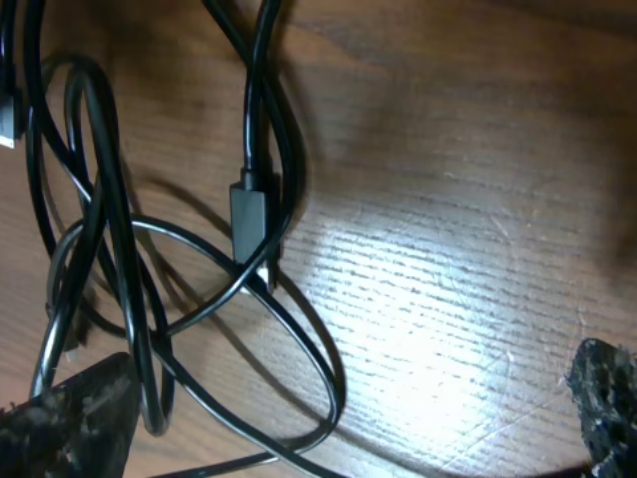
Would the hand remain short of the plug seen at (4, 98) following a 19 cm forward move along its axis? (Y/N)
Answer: N
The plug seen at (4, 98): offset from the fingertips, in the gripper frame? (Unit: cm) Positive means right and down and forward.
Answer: -12.7, -5.2, 9.3
